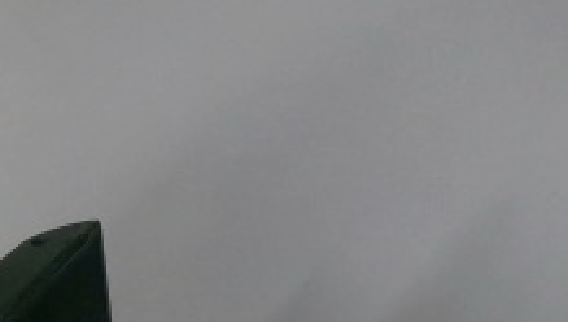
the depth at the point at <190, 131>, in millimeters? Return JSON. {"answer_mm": 175}
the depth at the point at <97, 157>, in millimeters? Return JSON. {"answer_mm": 177}
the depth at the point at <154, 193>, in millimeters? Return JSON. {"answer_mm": 165}
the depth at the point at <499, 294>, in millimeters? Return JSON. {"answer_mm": 130}
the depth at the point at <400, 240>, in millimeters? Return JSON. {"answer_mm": 143}
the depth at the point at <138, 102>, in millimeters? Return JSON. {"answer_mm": 186}
